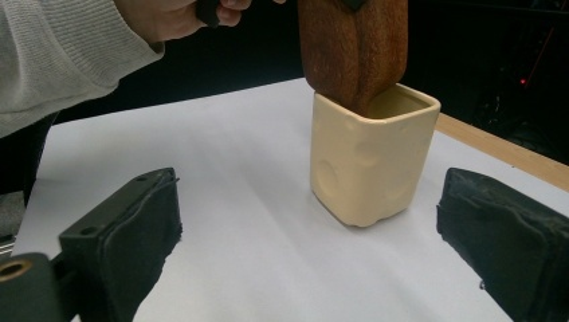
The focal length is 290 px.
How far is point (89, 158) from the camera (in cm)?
36.8
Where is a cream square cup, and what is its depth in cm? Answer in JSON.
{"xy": [368, 150], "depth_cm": 21.3}
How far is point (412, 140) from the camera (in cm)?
22.2
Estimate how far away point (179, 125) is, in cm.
44.1
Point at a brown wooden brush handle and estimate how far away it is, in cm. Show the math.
Location: (352, 40)
Edge pixels: (302, 58), (405, 58)
Apparent span = 405 - 302 = 103 px
Real span ≈ 8.3 cm
Depth = focal length × real span / apparent span = 290 × 8.3 / 103 = 23.4 cm
